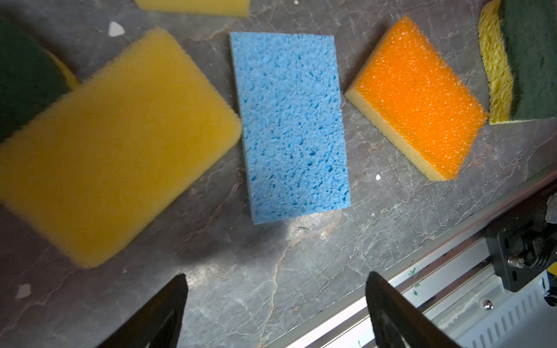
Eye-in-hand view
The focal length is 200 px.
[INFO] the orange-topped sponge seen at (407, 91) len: 11.5 centimetres
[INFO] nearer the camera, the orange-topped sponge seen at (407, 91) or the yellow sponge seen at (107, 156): the yellow sponge
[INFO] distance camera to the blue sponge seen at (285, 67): 13.7 centimetres
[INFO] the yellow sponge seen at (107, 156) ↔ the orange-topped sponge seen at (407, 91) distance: 20.3 centimetres
